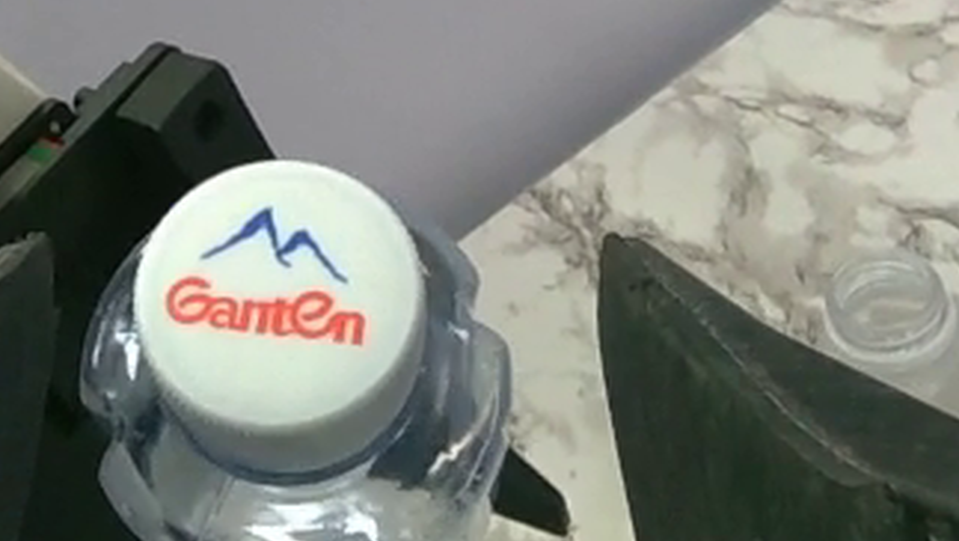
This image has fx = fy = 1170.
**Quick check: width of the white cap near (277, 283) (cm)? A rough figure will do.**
3 centimetres.

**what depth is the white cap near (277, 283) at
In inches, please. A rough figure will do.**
5 inches.

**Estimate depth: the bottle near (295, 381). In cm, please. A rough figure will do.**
12 centimetres.

